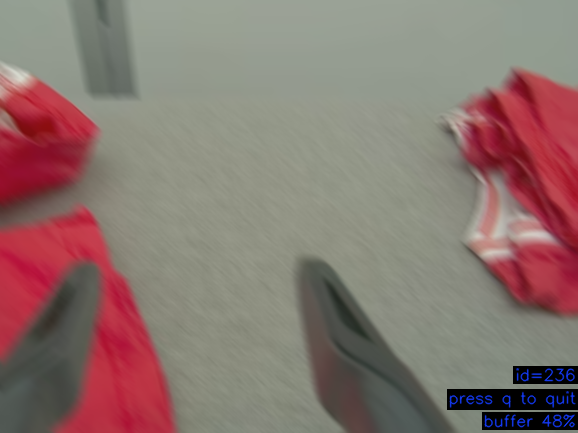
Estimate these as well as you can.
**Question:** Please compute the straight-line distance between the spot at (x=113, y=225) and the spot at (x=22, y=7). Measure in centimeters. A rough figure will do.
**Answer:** 56

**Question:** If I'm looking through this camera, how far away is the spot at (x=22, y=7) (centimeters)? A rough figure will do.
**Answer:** 65

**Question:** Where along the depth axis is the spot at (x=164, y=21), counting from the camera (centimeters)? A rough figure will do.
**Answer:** 68

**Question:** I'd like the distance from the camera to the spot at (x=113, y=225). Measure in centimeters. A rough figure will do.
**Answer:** 26

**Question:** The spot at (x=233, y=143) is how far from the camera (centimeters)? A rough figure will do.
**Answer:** 36

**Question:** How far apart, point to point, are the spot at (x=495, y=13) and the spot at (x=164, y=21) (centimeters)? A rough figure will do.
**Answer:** 43

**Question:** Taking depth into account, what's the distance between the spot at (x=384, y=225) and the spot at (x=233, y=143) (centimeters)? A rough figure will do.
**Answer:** 13

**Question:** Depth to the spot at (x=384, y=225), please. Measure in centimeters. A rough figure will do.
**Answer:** 29

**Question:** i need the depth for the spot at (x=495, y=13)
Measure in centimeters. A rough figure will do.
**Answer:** 71

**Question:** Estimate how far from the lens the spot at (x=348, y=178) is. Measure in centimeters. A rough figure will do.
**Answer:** 32

